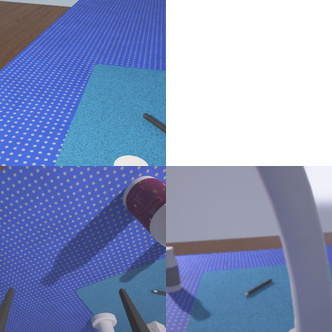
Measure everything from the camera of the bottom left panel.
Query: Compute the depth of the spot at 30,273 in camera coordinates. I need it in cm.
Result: 39.4 centimeters
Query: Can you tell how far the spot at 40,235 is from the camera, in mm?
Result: 327 millimeters
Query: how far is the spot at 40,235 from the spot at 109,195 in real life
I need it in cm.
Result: 16.4 centimeters
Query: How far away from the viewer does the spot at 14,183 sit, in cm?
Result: 25.3 centimeters
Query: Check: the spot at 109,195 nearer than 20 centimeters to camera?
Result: No
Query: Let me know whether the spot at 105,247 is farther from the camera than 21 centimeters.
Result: Yes
